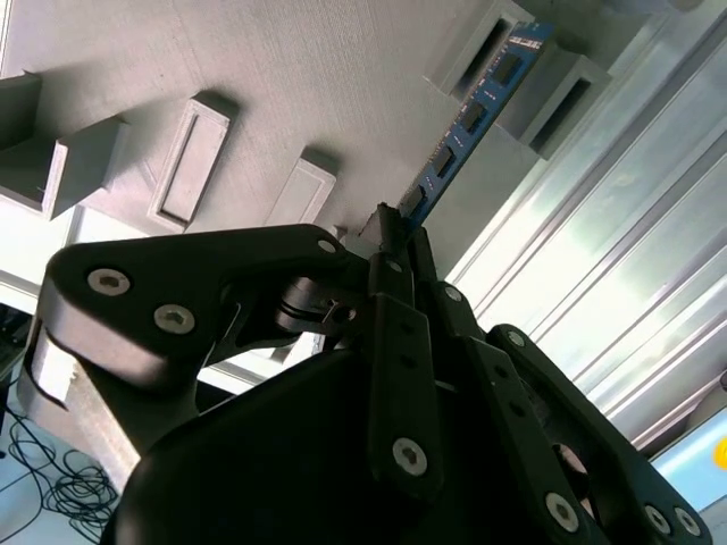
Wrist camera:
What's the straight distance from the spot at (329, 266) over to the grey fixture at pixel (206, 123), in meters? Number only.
0.101

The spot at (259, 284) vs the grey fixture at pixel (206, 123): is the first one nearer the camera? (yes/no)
Yes.

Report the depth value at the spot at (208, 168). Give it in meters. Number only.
0.186

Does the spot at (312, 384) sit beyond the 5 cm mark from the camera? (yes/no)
Yes.

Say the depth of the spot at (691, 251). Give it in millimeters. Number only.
223

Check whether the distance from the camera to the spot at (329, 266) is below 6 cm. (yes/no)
No.

